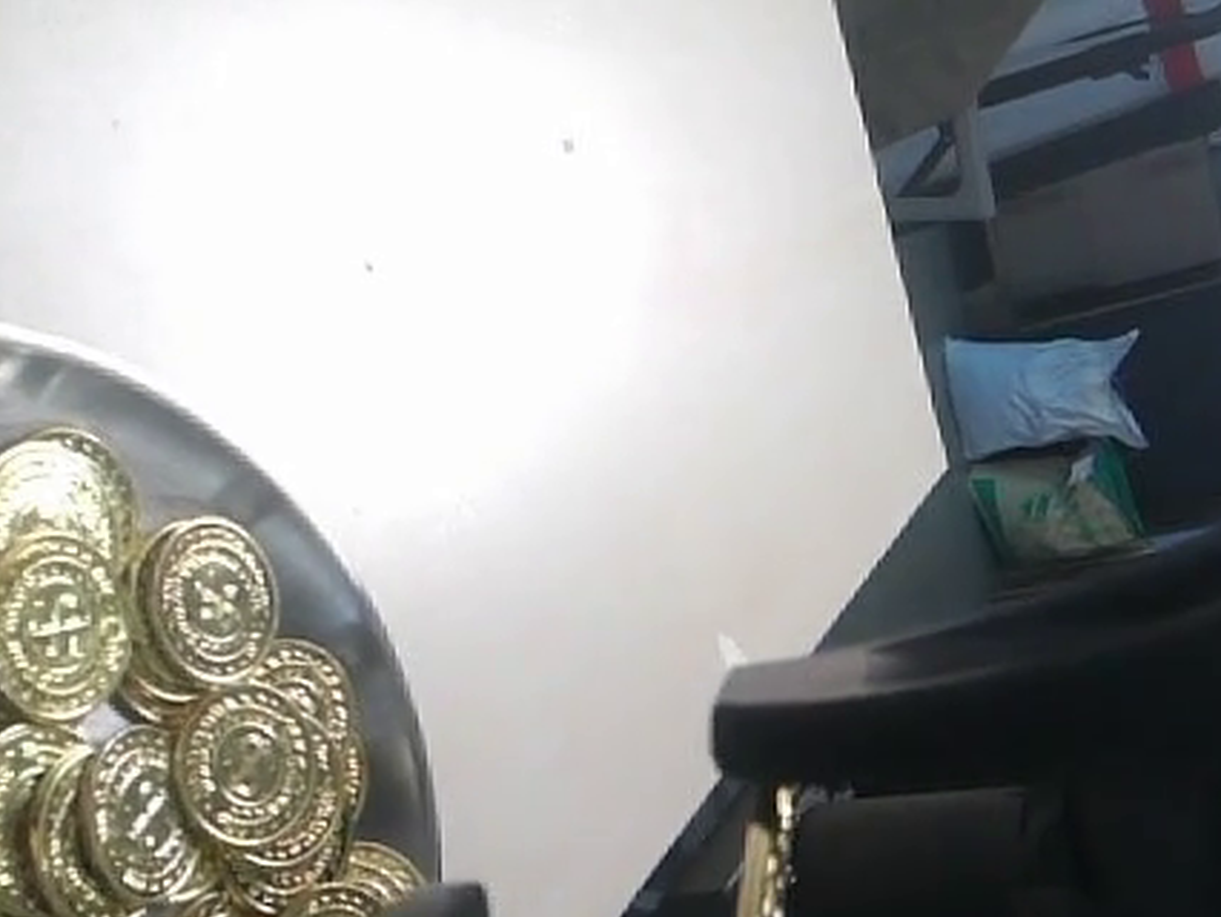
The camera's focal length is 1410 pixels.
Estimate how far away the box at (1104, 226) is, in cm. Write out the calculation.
Actual span ≈ 58.4 cm
Opposite edges: (994, 254), (1217, 198)
Span in pixels = √((1217 - 994)² + (254 - 198)²) = 230 px
Depth = focal length × actual span / span in pixels = 1410 × 58.4 / 230 = 358.0 cm
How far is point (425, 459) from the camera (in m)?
0.385
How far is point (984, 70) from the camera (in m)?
1.526
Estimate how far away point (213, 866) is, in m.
0.293
